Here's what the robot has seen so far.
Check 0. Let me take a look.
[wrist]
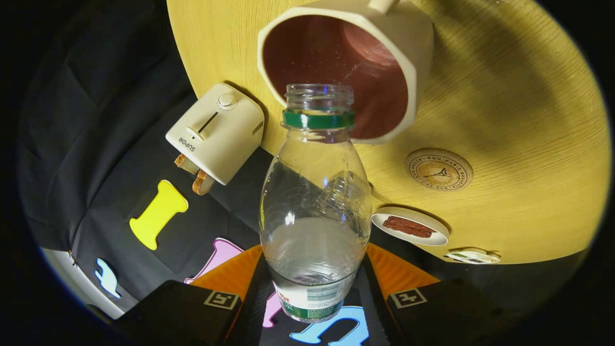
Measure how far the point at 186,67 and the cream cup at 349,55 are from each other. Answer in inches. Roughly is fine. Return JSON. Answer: {"value_in": 17}
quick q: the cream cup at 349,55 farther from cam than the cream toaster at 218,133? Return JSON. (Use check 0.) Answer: {"value": false}
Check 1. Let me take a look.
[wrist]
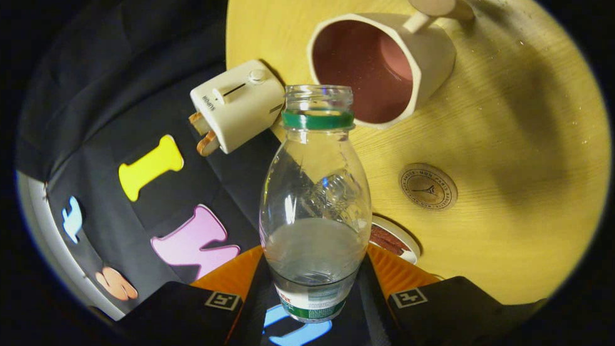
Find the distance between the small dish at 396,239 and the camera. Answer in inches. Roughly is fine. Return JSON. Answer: {"value_in": 16}
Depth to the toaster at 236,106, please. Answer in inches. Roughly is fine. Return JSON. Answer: {"value_in": 13}
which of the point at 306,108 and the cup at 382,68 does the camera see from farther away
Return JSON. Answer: {"value": "cup at 382,68"}
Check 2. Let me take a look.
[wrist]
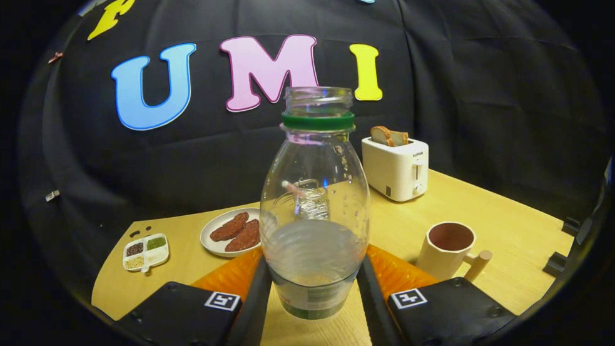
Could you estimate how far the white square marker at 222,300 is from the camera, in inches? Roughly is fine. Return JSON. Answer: {"value_in": 3}
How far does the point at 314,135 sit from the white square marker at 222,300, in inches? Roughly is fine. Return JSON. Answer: {"value_in": 4}
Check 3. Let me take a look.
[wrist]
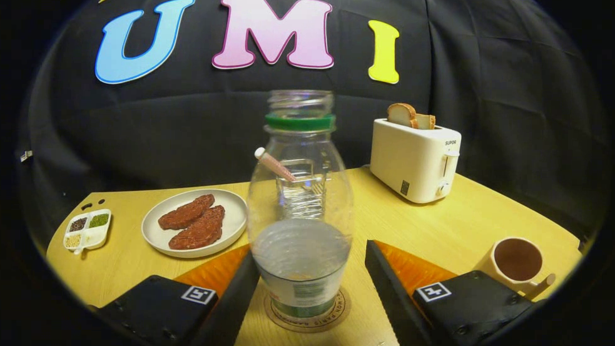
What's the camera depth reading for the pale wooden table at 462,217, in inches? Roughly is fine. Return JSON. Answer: {"value_in": 12}
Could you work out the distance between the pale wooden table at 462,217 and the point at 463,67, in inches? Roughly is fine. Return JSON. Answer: {"value_in": 35}
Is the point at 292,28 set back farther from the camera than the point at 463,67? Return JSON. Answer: {"value": false}
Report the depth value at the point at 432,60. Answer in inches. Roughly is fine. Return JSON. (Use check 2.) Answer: {"value_in": 32}
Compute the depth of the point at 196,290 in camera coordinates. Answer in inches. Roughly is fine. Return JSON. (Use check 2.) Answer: {"value_in": 3}
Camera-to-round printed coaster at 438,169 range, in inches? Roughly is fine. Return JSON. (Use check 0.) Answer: {"value_in": 9}
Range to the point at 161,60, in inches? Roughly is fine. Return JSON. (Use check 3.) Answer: {"value_in": 13}
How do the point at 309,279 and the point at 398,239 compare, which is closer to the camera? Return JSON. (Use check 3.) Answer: {"value": "point at 309,279"}
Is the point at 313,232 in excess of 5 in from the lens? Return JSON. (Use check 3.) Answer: {"value": false}
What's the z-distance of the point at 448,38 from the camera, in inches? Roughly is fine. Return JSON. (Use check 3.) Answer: {"value_in": 25}
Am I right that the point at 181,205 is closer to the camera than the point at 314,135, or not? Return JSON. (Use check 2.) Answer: {"value": false}
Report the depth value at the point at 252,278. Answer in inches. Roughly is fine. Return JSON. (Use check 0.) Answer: {"value_in": 4}
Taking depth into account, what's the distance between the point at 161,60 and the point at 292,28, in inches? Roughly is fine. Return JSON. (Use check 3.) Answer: {"value_in": 14}
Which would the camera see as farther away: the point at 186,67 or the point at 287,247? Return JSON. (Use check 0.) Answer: {"value": "point at 186,67"}
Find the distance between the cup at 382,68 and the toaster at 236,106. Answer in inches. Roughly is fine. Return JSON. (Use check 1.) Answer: {"value_in": 10}
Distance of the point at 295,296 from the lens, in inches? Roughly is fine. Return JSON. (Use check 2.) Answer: {"value_in": 4}
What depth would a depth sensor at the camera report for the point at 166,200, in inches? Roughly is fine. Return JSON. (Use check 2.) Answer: {"value_in": 22}
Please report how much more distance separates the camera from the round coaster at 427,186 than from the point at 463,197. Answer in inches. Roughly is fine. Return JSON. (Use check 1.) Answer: {"value_in": 2}
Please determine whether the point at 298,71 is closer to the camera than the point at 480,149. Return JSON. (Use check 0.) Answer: {"value": true}
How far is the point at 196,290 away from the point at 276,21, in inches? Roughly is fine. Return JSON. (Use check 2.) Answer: {"value_in": 34}
